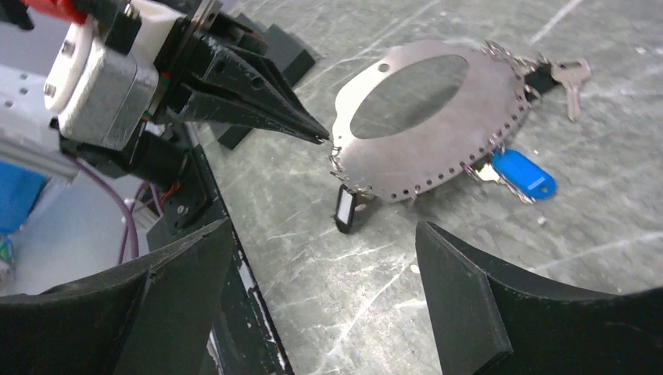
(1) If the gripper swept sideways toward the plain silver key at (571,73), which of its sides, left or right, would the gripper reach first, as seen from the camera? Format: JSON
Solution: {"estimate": "left"}
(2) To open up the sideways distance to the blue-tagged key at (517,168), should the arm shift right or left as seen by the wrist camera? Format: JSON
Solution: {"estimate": "left"}
